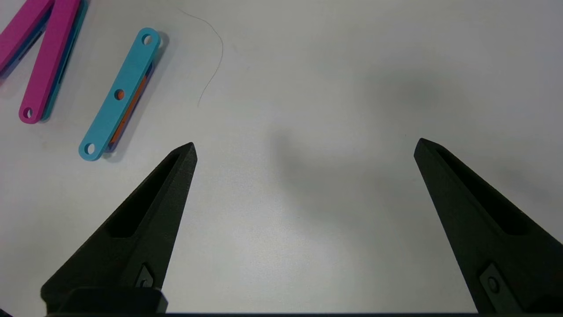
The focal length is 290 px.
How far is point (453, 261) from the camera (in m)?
0.195
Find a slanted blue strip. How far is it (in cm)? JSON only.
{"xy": [139, 57], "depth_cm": 23.0}
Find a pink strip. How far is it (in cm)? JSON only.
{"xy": [61, 14], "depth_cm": 24.4}
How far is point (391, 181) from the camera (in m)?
0.205
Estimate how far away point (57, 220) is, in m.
0.243
